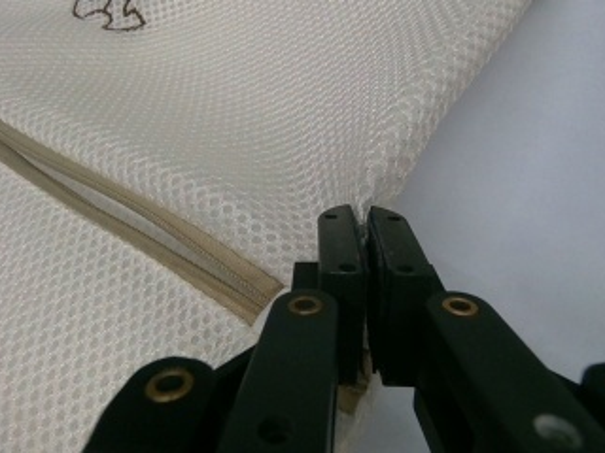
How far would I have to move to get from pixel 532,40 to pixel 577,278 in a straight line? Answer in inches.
5
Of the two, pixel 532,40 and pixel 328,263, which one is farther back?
pixel 532,40
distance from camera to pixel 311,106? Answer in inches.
7
